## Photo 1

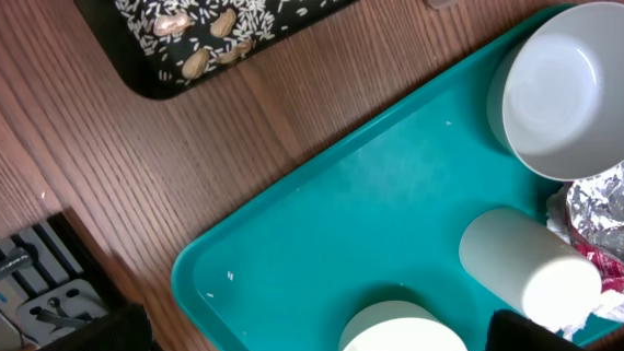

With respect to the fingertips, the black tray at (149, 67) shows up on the left side of the frame.
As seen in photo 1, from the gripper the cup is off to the right.
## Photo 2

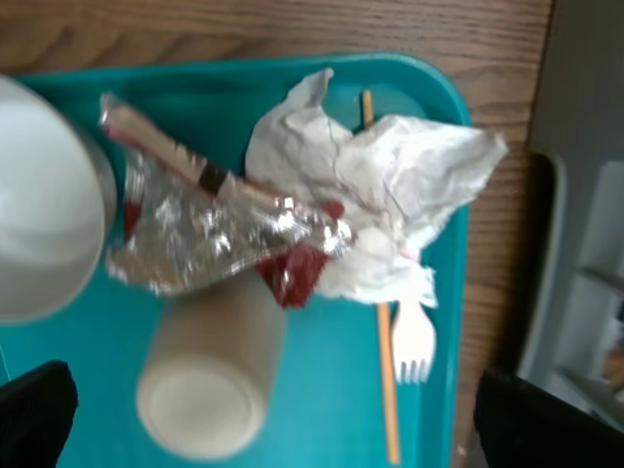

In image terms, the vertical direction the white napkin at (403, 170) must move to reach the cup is down.
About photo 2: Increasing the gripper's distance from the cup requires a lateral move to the right.
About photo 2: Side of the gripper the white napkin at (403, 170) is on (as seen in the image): right
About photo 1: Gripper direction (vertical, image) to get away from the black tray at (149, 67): down.
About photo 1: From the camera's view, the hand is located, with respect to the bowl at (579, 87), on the left.
